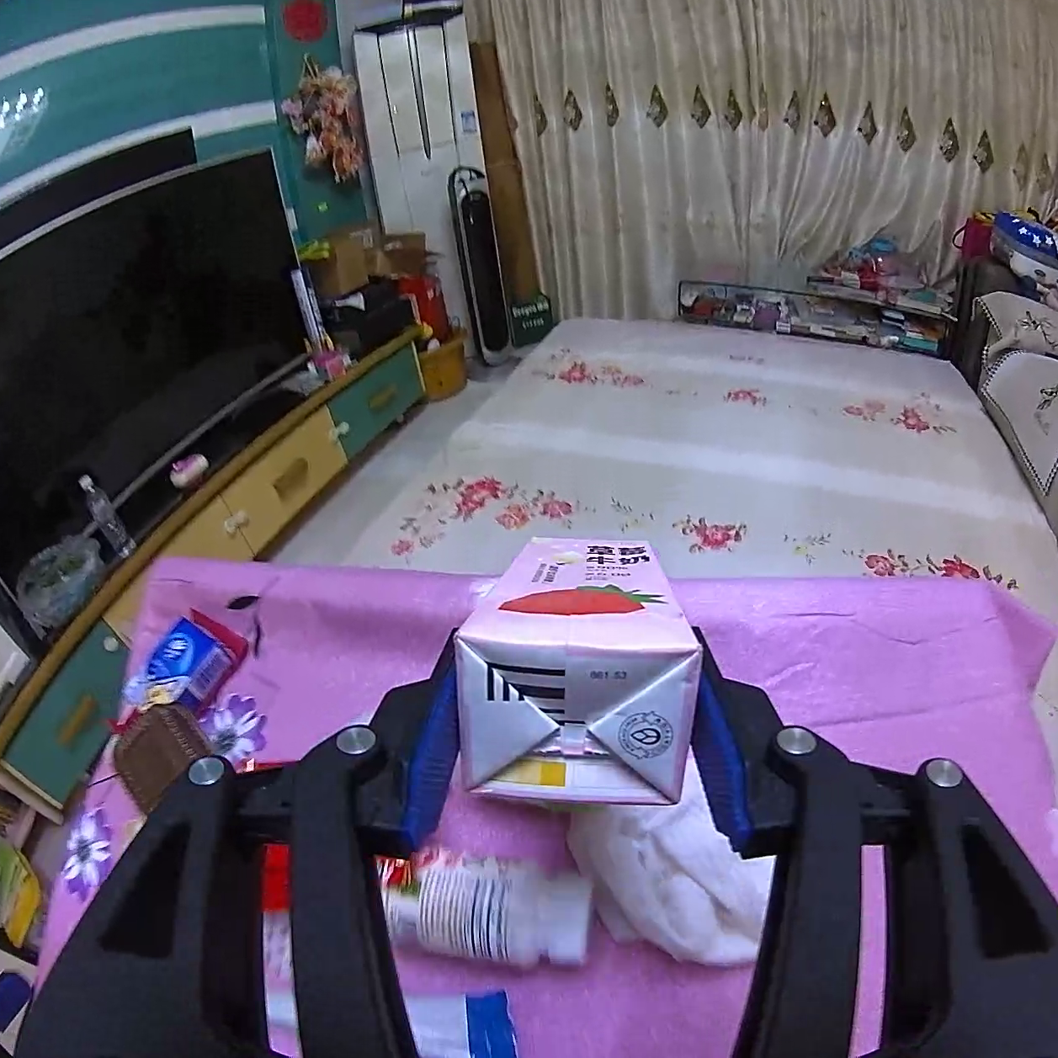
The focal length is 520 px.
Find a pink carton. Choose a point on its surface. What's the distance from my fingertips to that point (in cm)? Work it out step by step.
Where the fingertips would meet: pixel (579, 657), depth: about 12.9 cm
Pink carton: pixel (580, 653), depth: about 9.6 cm
Ahead = object depth - fingertip depth = 9.6 - 12.9 = -3.3 cm
Right of the fingertips: about 0.0 cm
Down from the fingertips: about -1.0 cm
Distance = sqrt(ahead^2 + right^2 + down^2) = sqrt((-3.3)^2 + 0.0^2 + (-1.0)^2) = 3.4 cm
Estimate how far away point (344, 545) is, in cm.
144.0
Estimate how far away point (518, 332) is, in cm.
238.7
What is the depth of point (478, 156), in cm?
193.8
